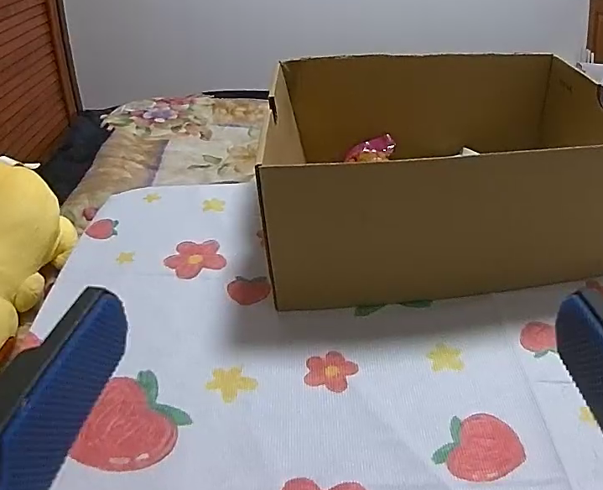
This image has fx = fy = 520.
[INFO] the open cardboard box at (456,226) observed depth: 13.2 in.
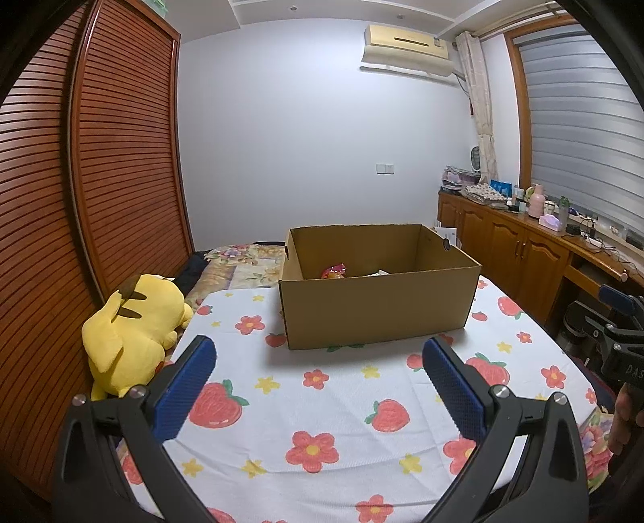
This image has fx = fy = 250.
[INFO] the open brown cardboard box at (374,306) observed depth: 13.0 in.
